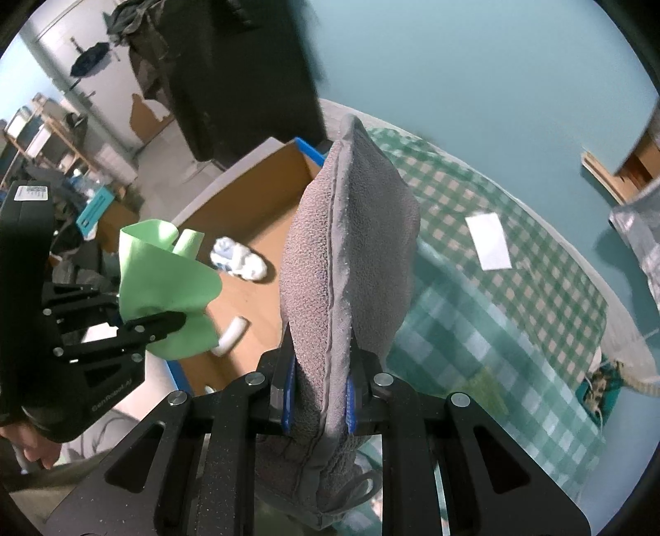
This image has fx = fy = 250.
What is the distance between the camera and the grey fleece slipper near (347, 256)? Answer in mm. About 101 millimeters from the camera.
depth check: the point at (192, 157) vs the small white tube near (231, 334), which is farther The farther one is the point at (192, 157).
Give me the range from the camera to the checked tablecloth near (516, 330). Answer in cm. 27.8 centimeters or so.
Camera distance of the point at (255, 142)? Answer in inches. Looks like 36.5 inches.
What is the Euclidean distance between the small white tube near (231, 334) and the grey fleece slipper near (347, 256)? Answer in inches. Close to 11.7 inches.
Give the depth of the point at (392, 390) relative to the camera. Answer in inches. Approximately 2.8 inches.
